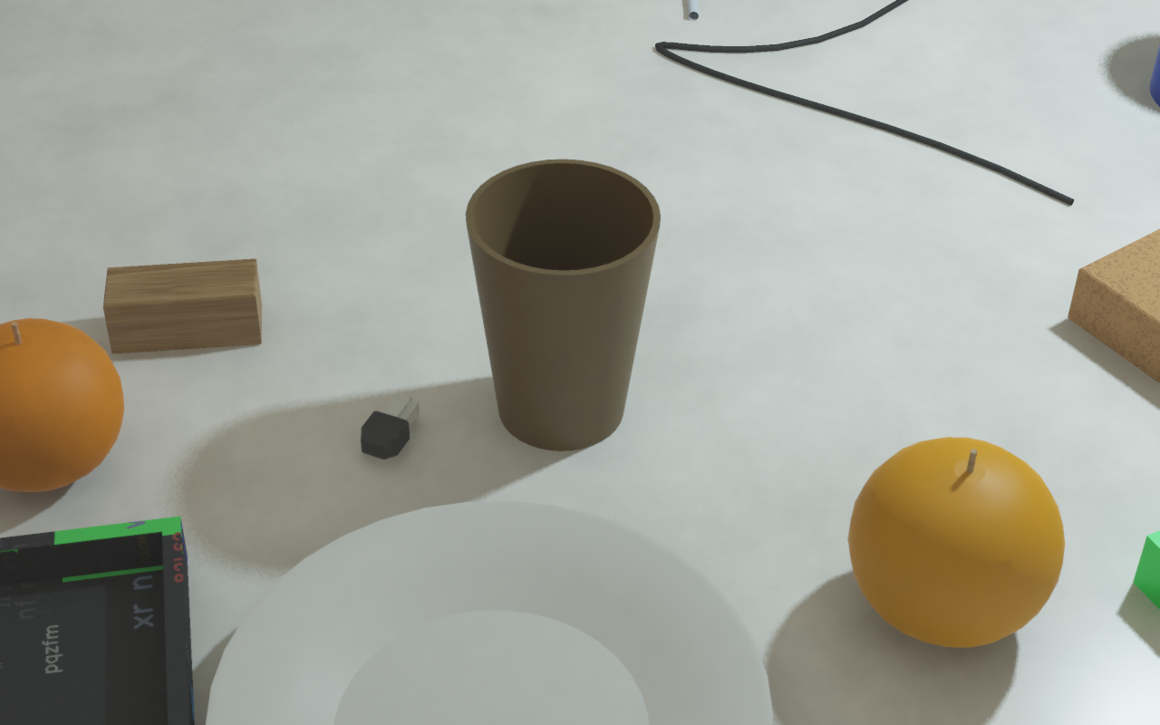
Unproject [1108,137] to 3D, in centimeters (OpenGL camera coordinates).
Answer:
(28.5, 12.1, -102.2)

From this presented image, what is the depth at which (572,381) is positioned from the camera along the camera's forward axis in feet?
2.615

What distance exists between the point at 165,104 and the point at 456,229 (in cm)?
19.7

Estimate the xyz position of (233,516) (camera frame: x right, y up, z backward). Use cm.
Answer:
(-14.6, -6.5, -79.7)

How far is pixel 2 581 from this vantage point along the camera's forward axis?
2.493 ft

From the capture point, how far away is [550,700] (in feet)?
2.362

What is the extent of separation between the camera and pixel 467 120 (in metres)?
1.025

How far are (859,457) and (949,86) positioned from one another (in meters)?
0.312

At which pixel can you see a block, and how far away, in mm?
(183, 305), 860 mm

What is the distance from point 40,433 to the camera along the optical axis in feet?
2.504

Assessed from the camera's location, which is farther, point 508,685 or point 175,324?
point 175,324

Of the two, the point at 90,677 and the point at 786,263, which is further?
the point at 786,263

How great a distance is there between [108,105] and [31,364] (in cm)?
30.1

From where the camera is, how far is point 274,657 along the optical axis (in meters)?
0.719

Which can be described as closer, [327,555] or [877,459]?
[327,555]

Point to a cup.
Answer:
[558,314]

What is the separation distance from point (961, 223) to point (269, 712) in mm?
449

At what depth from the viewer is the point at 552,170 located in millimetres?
811

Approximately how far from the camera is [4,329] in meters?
0.783
